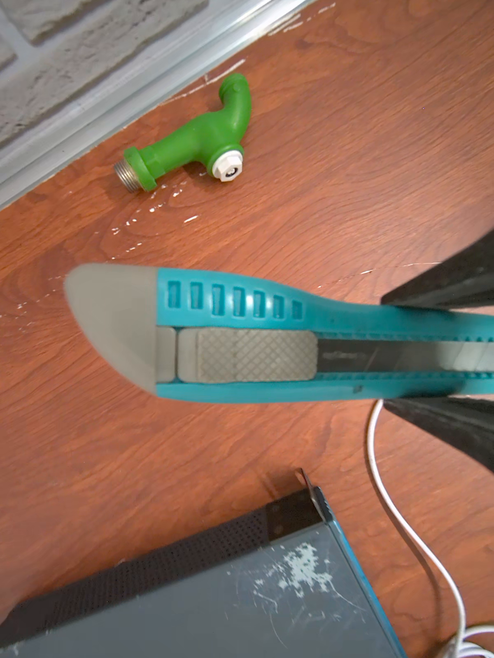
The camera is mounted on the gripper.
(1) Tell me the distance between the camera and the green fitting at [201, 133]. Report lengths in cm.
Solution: 20.5
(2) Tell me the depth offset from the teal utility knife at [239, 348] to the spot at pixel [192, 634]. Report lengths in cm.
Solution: 12.2
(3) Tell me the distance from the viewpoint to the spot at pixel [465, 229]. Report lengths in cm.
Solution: 22.7
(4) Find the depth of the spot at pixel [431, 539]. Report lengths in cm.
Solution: 23.0
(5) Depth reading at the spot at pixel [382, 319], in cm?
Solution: 8.0
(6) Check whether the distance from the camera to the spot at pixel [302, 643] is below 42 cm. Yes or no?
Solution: yes
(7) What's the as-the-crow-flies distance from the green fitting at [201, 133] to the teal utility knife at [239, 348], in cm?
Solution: 19.8
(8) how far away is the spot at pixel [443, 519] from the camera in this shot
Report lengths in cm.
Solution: 23.0
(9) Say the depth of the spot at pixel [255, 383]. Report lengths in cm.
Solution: 7.1
